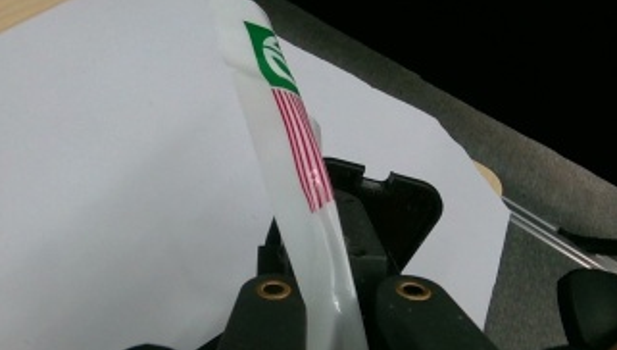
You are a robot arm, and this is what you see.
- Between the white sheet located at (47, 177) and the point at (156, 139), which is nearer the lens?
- The white sheet located at (47, 177).
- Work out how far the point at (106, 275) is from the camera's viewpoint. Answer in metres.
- 0.280 metres.
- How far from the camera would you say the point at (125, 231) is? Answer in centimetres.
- 30.3 centimetres.
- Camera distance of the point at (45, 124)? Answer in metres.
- 0.338 metres.
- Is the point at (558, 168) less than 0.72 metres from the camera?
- No.
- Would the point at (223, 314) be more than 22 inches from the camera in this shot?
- No.
